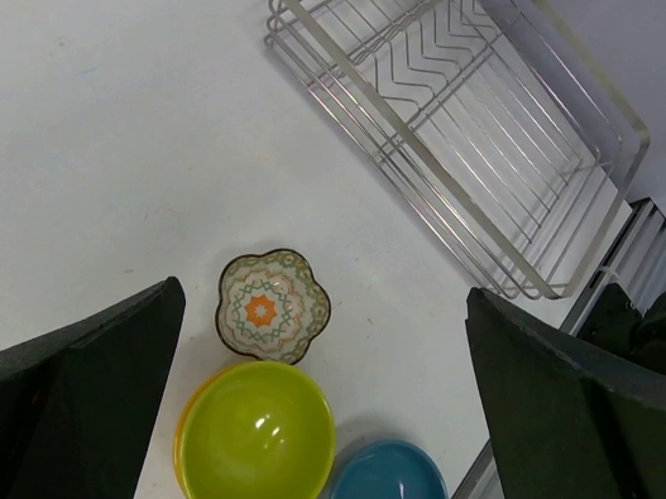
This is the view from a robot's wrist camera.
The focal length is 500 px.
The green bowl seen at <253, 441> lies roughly 27.5cm from the fingertips.
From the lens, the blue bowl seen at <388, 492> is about 44.4cm away.
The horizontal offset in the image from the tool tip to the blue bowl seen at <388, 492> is 4.7cm to the right.
